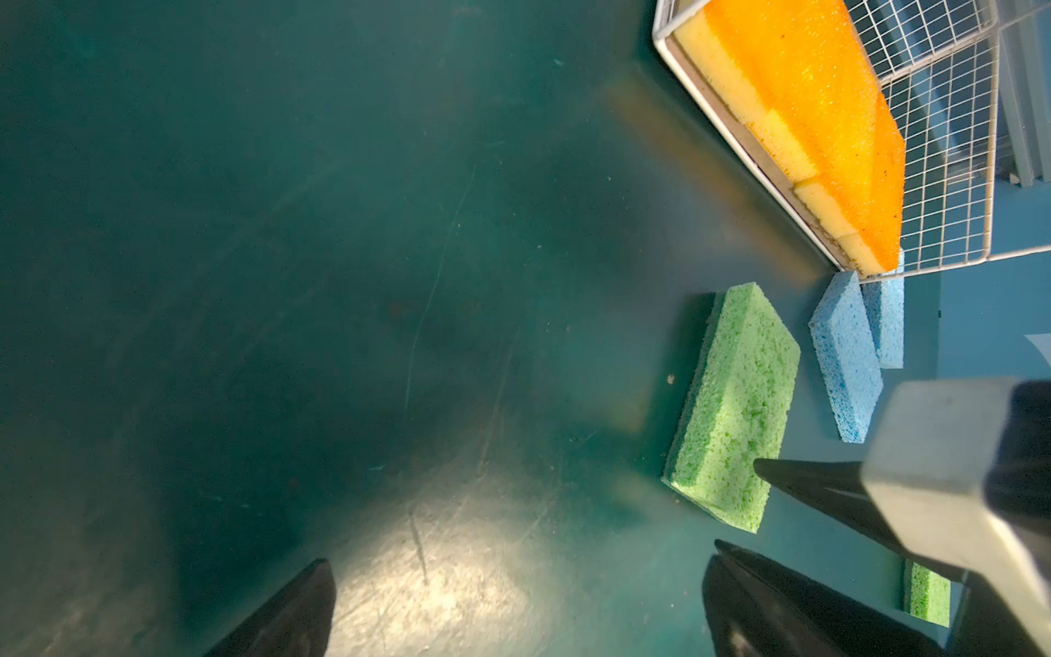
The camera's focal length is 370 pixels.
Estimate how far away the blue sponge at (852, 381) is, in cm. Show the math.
Actual size ≈ 12.9 cm
Edge pixels: (829, 285), (866, 435)
Size in pixels = √((866 − 829)² + (435 − 285)²) = 154 px
Depth = focal length × actual size ÷ size in pixels = 370 × 12.9 ÷ 154 = 31.0 cm
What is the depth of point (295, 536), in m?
0.103
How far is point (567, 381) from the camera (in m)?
0.157
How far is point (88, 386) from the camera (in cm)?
8.2
